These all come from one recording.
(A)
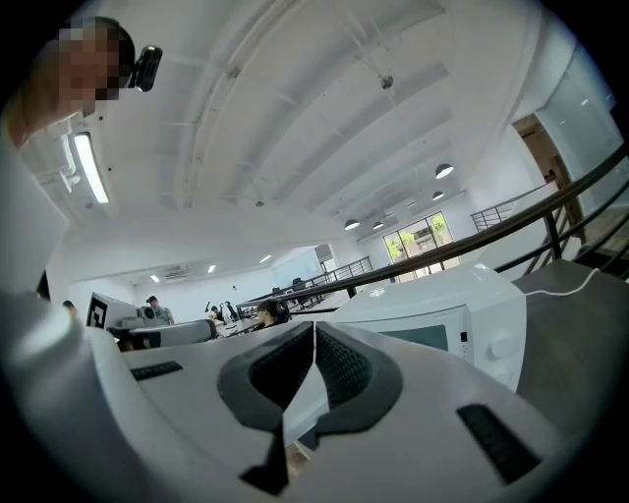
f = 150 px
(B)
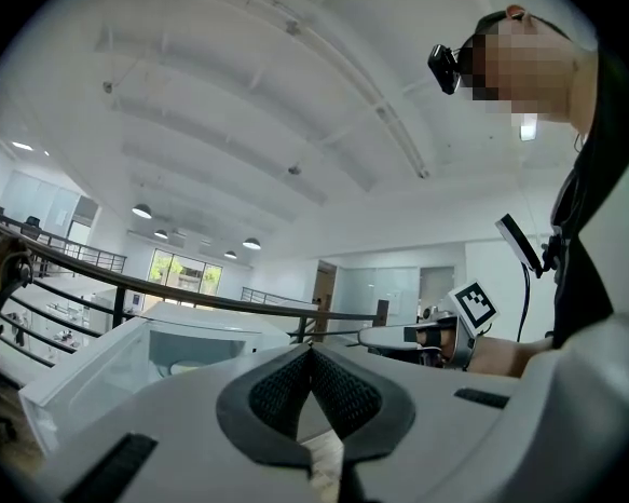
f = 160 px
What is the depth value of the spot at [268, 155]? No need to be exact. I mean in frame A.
about 265 centimeters

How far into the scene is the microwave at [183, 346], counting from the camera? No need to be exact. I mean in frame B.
about 46 centimeters

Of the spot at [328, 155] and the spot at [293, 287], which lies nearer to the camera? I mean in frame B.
the spot at [328, 155]

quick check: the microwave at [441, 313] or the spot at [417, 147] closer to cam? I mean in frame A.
the microwave at [441, 313]

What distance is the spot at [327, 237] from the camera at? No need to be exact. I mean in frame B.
about 410 centimeters

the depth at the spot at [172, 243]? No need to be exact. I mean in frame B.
about 516 centimeters

